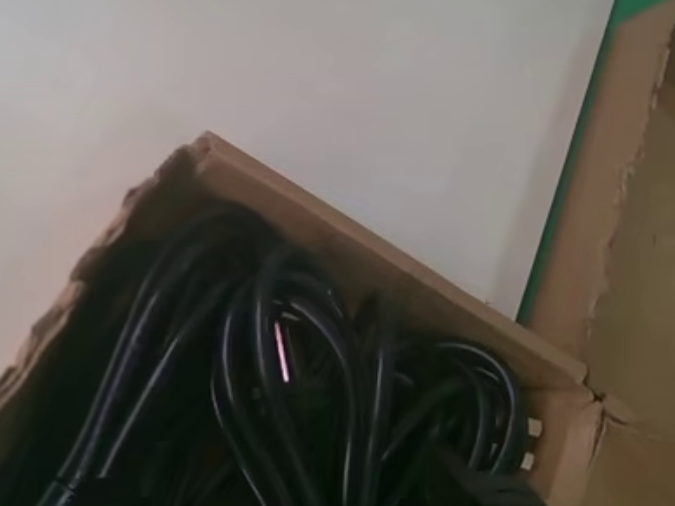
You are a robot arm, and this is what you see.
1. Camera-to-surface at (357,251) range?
241mm
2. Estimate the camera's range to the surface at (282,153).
292mm
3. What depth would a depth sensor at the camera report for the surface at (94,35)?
258mm
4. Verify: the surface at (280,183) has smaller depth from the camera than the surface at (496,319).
yes
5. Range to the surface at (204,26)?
283mm
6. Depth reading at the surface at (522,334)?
264mm
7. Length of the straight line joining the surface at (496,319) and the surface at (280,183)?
98mm
